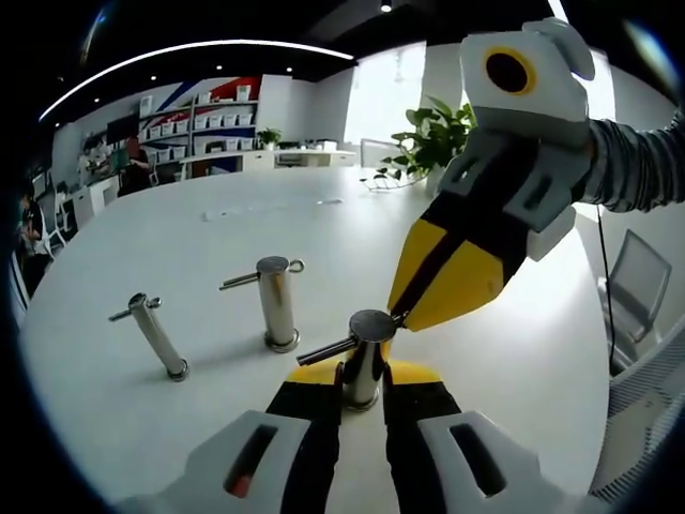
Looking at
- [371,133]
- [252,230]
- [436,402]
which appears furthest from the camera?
[371,133]

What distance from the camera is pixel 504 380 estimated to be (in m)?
0.131

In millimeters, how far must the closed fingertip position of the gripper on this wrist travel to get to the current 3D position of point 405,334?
68

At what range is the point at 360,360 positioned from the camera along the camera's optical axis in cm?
9.2

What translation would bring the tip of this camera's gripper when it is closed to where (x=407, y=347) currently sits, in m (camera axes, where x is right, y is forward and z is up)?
(0.034, 0.046, -0.006)

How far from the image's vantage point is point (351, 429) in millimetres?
101

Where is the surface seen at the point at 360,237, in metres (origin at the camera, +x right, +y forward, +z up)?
(0.004, 0.333, 0.037)

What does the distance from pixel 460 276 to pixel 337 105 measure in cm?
499.4

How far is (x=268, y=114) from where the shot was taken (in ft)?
13.040

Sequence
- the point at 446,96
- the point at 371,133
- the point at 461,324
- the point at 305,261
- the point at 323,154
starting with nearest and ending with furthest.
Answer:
the point at 461,324 → the point at 305,261 → the point at 446,96 → the point at 323,154 → the point at 371,133

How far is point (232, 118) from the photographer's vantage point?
3.503 m

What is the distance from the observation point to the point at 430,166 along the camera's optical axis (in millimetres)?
622

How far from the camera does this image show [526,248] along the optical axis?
0.081m

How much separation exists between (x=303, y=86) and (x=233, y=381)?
5.985 m

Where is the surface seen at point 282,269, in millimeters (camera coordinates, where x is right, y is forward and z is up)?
(-41, 118, -4)

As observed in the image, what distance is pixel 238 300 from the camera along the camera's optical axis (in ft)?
0.591

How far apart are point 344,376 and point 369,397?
25 millimetres

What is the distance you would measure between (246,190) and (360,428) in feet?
1.989

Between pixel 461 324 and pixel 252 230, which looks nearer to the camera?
pixel 461 324

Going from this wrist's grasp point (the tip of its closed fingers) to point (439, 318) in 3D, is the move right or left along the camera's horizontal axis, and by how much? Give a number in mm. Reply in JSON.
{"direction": "right", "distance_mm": 31}

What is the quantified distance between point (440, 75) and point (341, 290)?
9.886 ft

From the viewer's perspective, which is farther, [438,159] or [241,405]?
[438,159]

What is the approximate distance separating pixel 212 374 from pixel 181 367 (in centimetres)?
2.3

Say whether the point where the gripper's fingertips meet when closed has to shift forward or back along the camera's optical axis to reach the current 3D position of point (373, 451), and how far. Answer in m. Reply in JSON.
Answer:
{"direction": "back", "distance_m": 0.026}

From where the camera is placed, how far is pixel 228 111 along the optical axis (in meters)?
3.457

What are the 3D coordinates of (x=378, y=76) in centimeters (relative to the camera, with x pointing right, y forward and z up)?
(35.3, 288.9, 316.6)

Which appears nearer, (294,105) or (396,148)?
(396,148)
